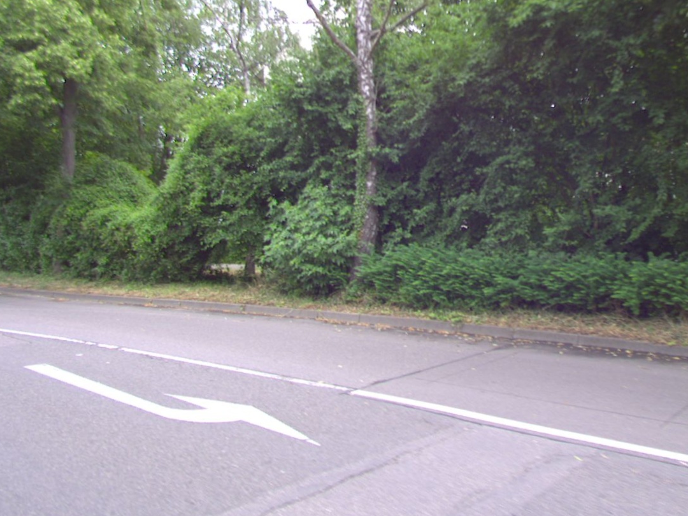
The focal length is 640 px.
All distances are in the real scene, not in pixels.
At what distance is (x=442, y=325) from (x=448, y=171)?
9.91 ft

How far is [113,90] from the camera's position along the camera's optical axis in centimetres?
1718

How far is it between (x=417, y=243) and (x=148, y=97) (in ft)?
44.2

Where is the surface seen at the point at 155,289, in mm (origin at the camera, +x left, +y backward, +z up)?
(4544, -16512, -726)

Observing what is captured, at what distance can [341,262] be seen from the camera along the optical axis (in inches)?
459

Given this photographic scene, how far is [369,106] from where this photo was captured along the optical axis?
38.6 ft

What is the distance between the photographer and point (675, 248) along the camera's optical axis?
9.30m

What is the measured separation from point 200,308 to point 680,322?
9.54 metres

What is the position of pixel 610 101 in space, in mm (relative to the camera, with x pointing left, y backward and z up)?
(-4104, -9249, 2344)

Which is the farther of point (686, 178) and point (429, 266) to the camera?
point (429, 266)

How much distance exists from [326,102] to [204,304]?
4.92 metres

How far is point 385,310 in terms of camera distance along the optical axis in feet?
36.5

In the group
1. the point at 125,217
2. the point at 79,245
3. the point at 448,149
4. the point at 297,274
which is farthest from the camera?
the point at 79,245

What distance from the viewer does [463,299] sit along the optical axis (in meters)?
10.0

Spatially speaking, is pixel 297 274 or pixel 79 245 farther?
pixel 79 245

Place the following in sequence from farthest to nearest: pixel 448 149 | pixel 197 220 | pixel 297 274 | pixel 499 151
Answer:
pixel 197 220 → pixel 297 274 → pixel 448 149 → pixel 499 151

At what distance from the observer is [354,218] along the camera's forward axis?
11.9m

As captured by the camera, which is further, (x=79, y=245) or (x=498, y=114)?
(x=79, y=245)

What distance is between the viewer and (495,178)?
40.1ft

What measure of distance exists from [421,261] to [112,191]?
10.8m

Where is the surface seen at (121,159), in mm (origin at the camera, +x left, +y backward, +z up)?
(6987, -21493, 3087)

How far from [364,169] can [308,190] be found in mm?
2312

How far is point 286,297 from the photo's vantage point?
13357 millimetres
